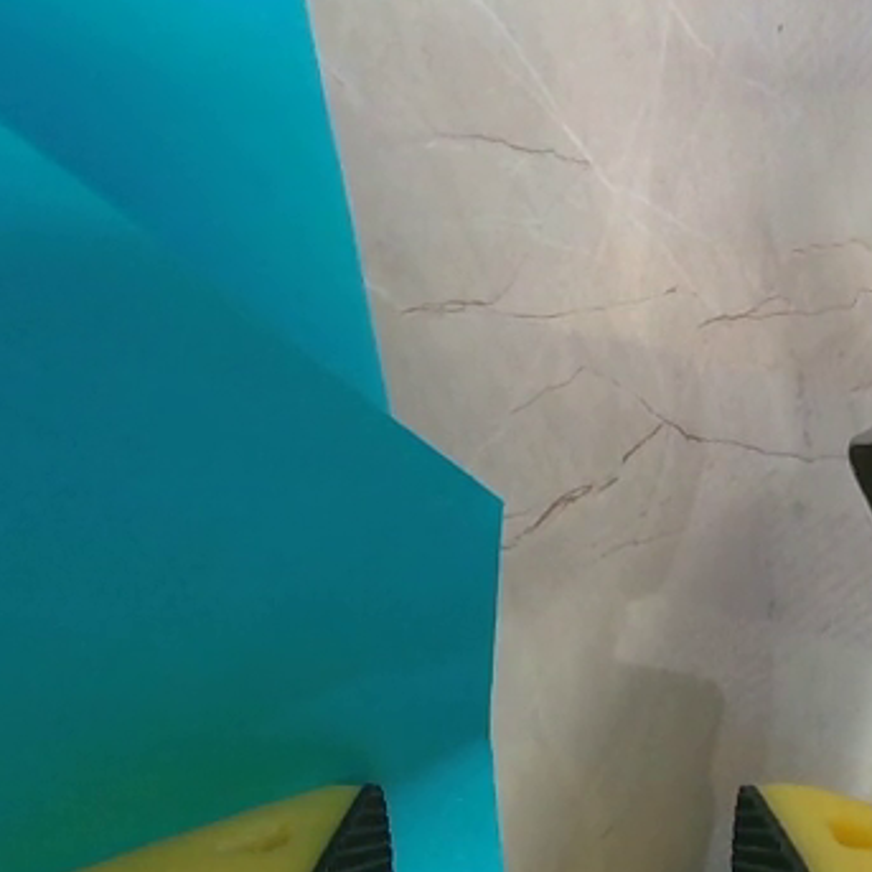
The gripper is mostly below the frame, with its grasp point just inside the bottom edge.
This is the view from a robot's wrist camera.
What's the fingertip-to-target distance if the target is the teal-blue paper sheet near (115, 575) in centimetres?
=> approx. 4.6 centimeters
